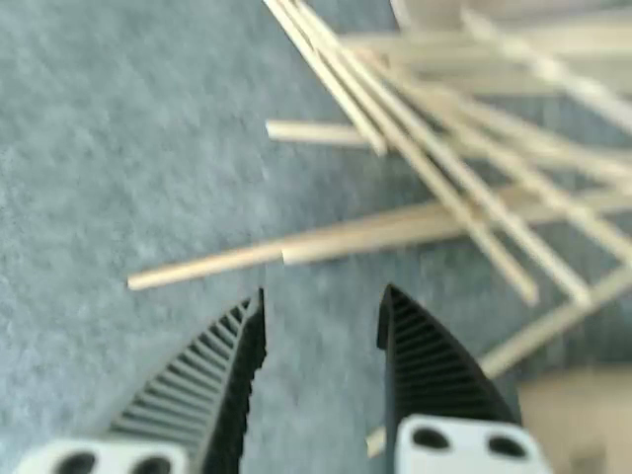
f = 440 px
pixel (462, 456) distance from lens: 7 cm.
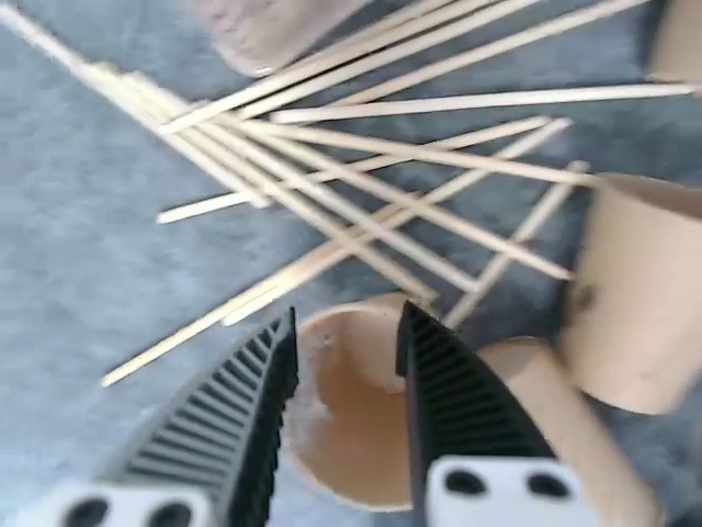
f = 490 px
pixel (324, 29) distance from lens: 22 cm.
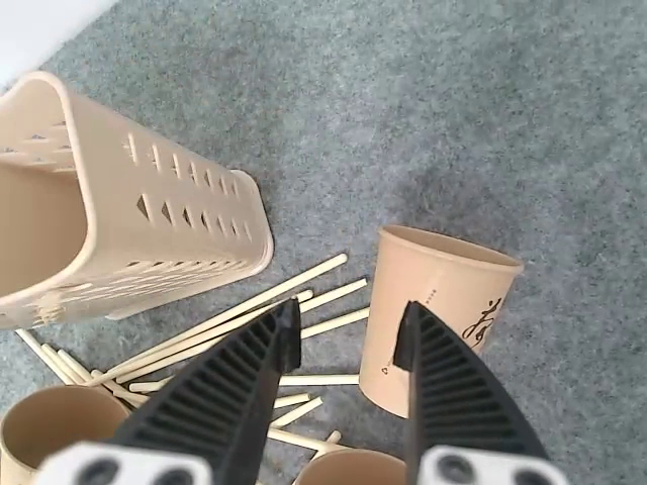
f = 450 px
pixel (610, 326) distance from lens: 25 cm.
